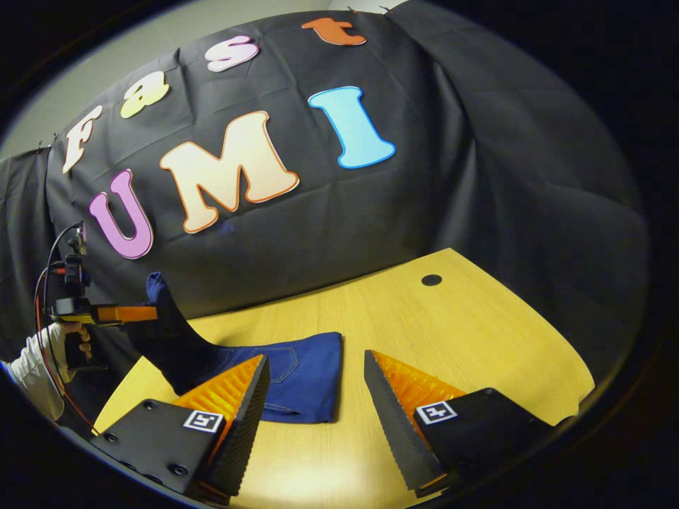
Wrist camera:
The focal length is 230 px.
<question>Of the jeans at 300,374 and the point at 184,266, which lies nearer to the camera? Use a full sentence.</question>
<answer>Between the point at 184,266 and the jeans at 300,374, the nearer to the camera turns out to be the jeans at 300,374.</answer>
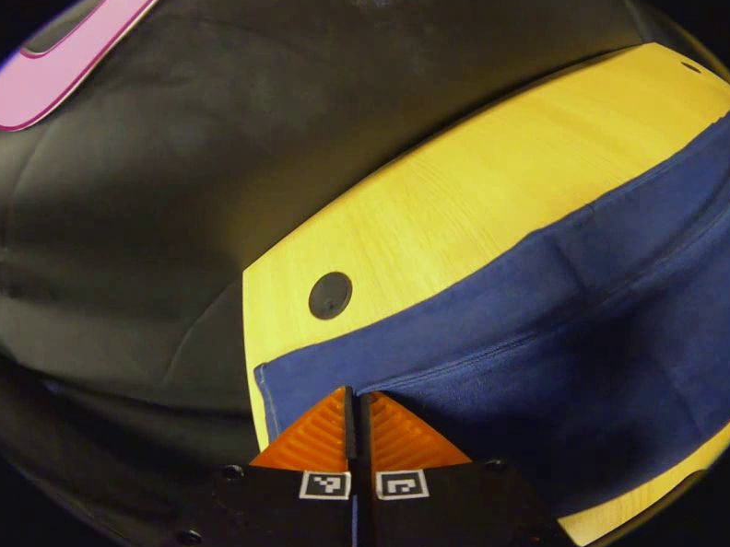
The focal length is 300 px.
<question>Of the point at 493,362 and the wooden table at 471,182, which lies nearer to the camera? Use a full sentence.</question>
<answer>Between the wooden table at 471,182 and the point at 493,362, the nearer to the camera turns out to be the point at 493,362.</answer>
